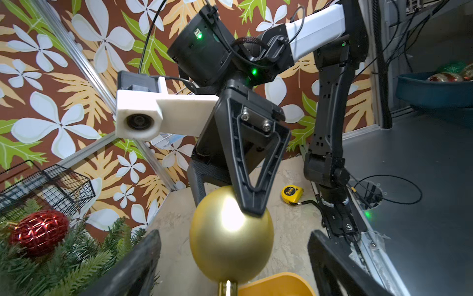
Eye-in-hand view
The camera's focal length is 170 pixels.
Question: If you reflected this image in a mirror held along its bottom edge, would the reflection show the red bauble at (38, 232) to the right or left of the gold bauble at (230, 237)?
Answer: left

Question: Should a planner that only sees the right half of the picture be able to grasp the red bauble at (38, 232)?
Answer: no

Question: Would `dist(the gold bauble at (230, 237)) > dist(the red bauble at (38, 232))` evaluate to true, with dist measured from the camera?
Answer: no

Question: If they were matching objects, which would take up more pixels in this wrist-camera shot, the gold bauble at (230, 237) or the red bauble at (38, 232)?
Answer: the gold bauble

